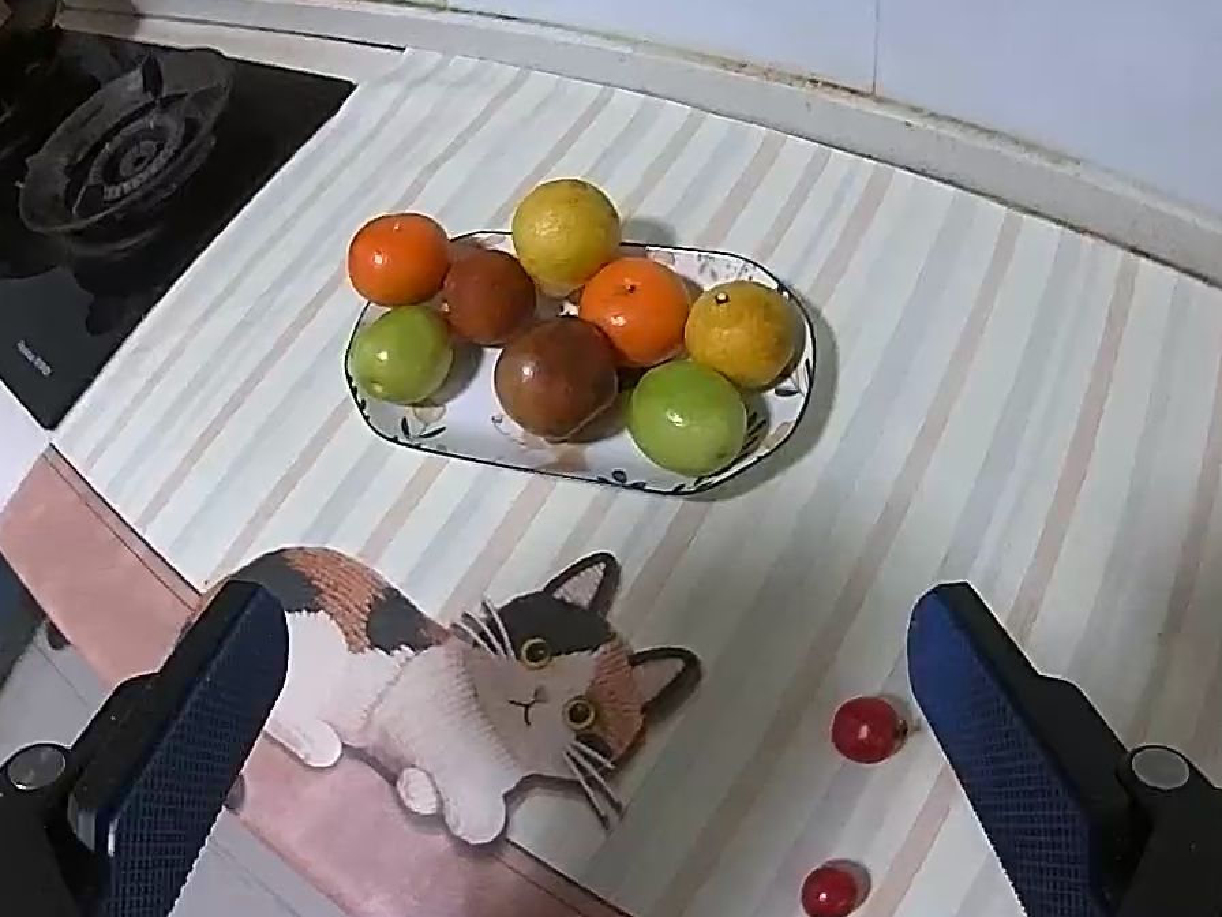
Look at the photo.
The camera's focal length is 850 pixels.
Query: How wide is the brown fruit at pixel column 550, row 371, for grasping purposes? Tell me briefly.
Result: The width of the brown fruit at pixel column 550, row 371 is 6.3cm.
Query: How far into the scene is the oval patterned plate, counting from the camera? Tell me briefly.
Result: Looking through the camera, the oval patterned plate is about 47.9cm away.
